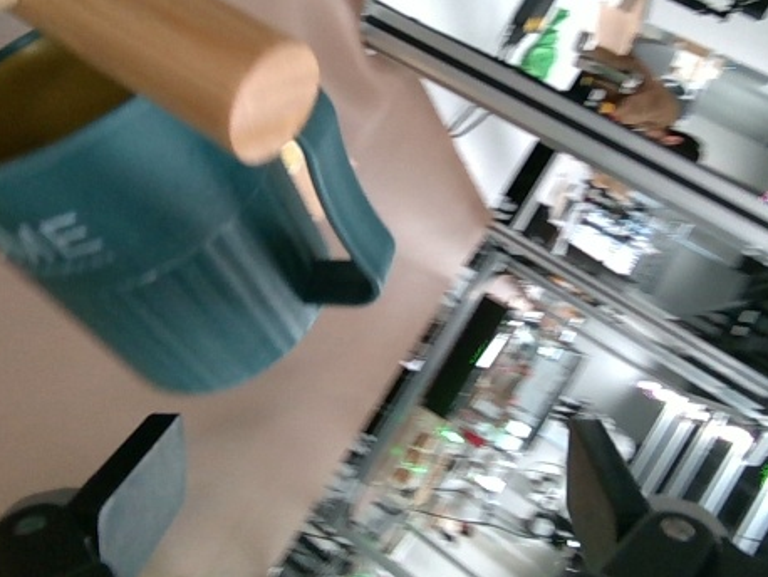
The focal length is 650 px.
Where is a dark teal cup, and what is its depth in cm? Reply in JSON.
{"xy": [181, 250], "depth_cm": 15.9}
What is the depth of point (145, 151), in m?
0.142
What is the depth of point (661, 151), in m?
0.595
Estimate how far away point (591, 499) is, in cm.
12.9
